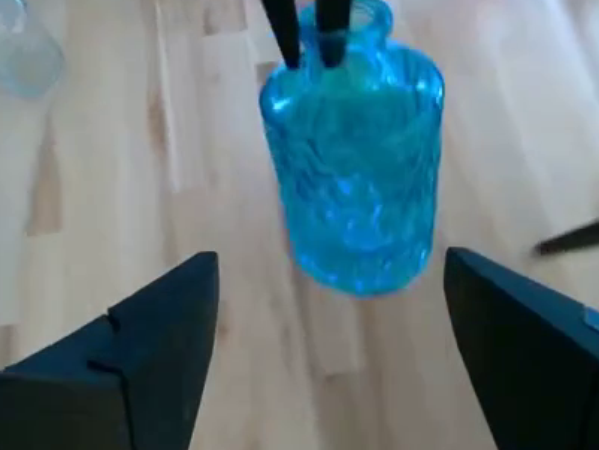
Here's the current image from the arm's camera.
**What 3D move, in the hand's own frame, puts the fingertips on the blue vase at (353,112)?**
Right by 1.0 cm; up by 2.4 cm; forward by 5.6 cm

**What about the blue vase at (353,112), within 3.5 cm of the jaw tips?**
Nope

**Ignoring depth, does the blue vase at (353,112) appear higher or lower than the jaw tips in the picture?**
Higher

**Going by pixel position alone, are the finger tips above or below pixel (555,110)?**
Below

